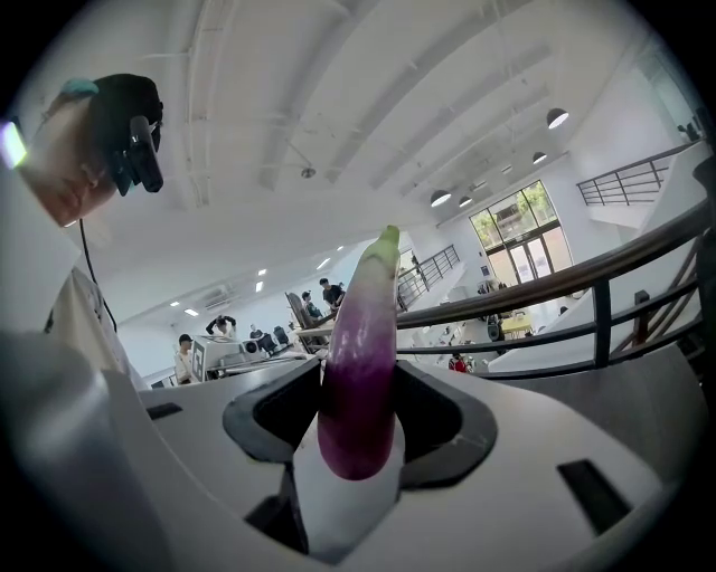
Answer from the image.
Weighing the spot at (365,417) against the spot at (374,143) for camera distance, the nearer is the spot at (365,417).
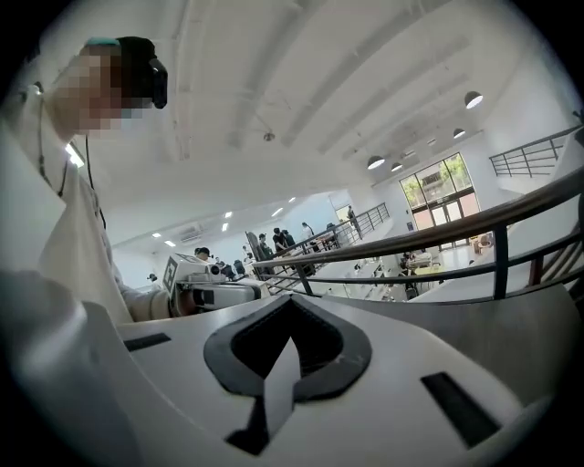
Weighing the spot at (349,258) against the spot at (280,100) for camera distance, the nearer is the spot at (349,258).
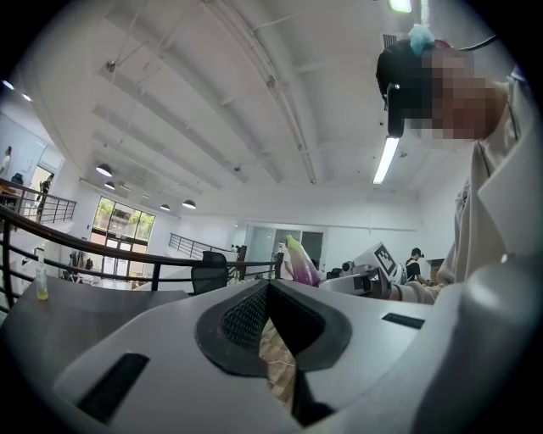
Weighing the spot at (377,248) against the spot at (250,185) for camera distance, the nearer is the spot at (377,248).
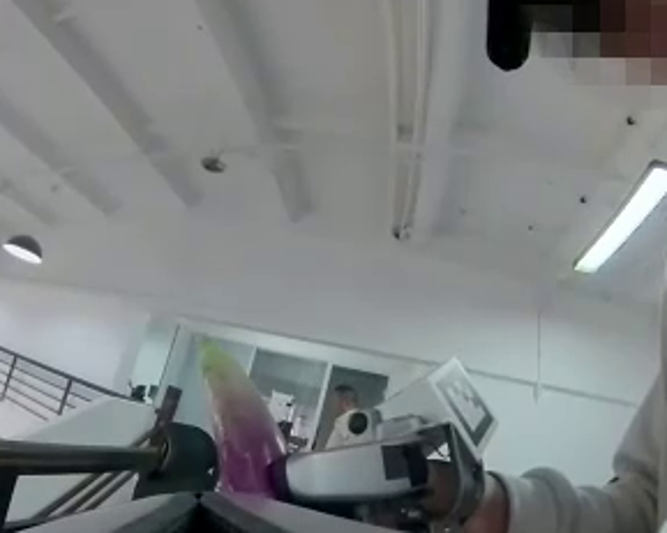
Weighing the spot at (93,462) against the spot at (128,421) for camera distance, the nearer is the spot at (93,462).
